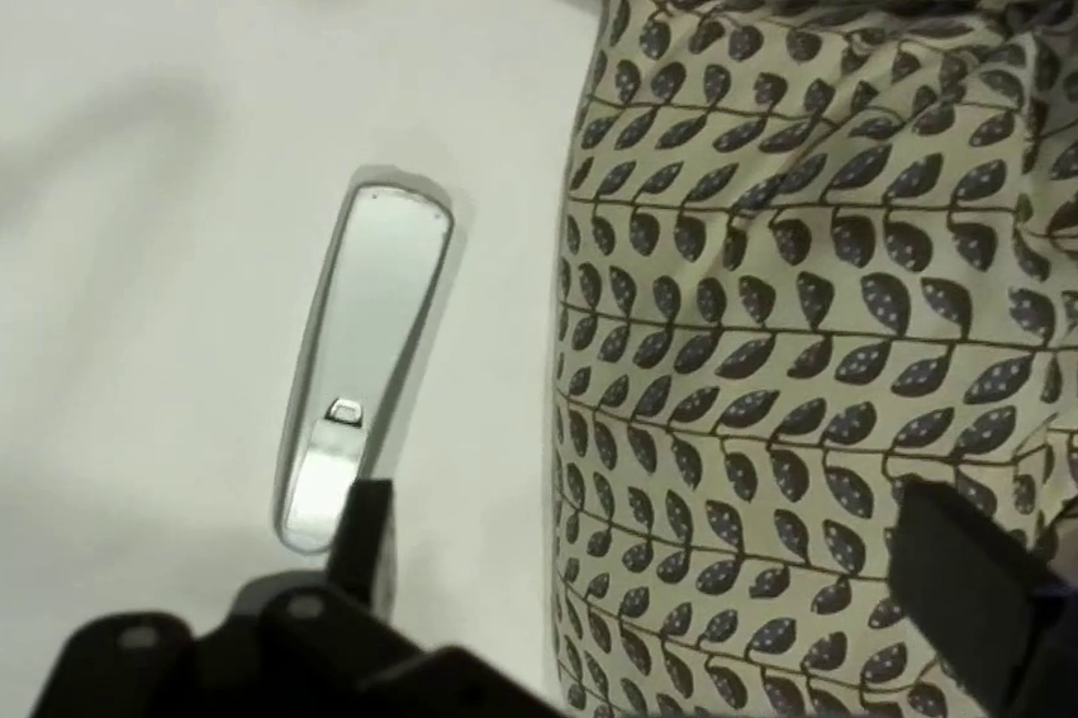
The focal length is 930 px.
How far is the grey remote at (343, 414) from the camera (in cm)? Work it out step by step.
Physical size ≈ 18.0 cm
Edges: (301, 554), (417, 177)
Apparent size = sqrt((417 - 301)^2 + (554 - 177)^2) = 394 px
Distance = focal length * physical size / apparent size = 930 * 18.0 / 394 = 42.5 cm
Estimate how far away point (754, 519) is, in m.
0.347
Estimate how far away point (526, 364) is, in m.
0.434
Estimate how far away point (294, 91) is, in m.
0.386
